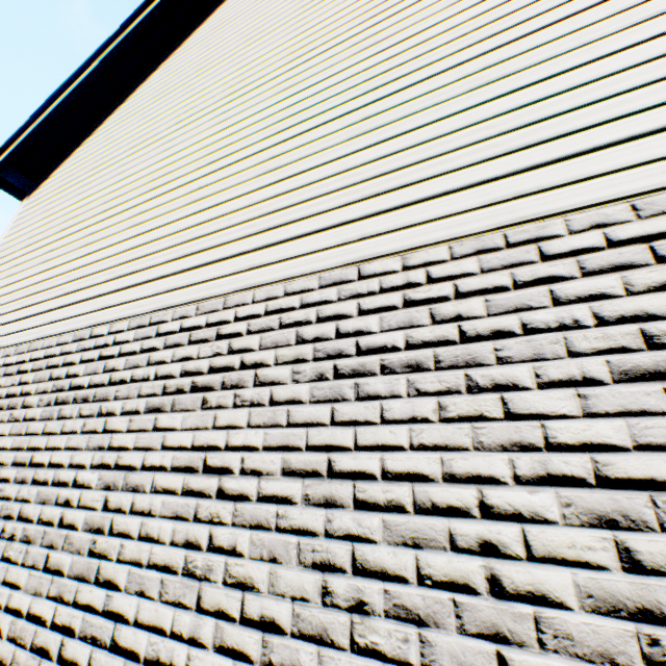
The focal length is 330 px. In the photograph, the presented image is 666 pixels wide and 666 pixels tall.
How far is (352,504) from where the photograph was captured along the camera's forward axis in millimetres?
1441

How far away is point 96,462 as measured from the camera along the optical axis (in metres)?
2.25

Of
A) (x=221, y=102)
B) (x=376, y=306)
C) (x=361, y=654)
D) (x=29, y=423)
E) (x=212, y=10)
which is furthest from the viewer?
(x=212, y=10)

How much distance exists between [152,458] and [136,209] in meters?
2.86

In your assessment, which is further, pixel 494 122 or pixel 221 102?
pixel 221 102

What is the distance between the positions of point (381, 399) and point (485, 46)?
8.36 feet

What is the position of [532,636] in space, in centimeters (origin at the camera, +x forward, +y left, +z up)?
(105, -63, -96)

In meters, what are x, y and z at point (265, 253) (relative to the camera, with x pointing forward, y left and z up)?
(2.39, 0.48, 0.57)

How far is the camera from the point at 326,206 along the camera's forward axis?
91.5 inches

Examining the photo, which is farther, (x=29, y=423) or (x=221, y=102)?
(x=221, y=102)

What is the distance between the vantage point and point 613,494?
110 cm

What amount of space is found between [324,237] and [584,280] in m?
1.43

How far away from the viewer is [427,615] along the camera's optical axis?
1181mm

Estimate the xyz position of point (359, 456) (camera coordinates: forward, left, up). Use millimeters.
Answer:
(1513, -121, -560)

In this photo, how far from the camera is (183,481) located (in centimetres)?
187

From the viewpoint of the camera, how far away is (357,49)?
304cm

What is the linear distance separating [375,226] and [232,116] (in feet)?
8.71

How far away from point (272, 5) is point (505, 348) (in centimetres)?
568

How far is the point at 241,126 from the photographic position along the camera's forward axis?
3.40 metres

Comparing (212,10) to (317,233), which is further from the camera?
(212,10)

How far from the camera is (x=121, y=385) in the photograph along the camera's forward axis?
2479 millimetres

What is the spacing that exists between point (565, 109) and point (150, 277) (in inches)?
125

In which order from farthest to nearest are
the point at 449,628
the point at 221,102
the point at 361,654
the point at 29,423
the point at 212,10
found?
the point at 212,10 → the point at 221,102 → the point at 29,423 → the point at 361,654 → the point at 449,628
